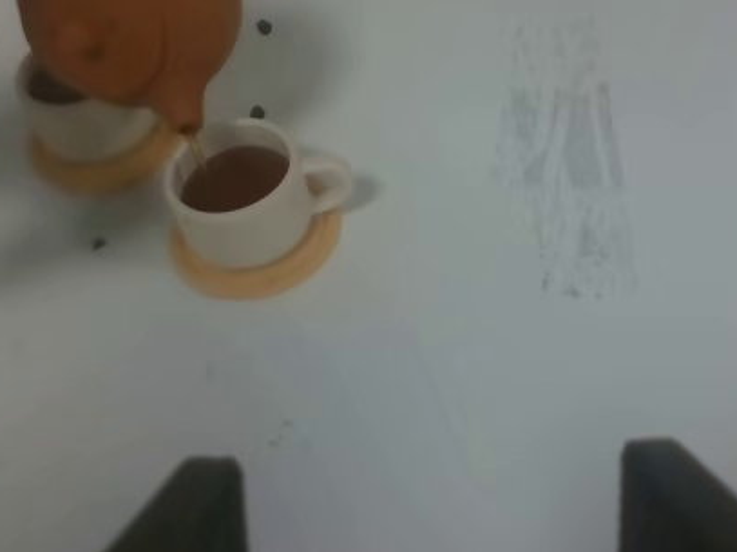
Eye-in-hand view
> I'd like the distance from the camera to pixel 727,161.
45.8 cm
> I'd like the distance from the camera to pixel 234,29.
39.8 cm
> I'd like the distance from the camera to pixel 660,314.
41.6 cm
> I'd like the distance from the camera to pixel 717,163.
45.8 cm
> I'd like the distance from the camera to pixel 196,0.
37.1 cm
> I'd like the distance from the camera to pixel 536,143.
47.9 cm
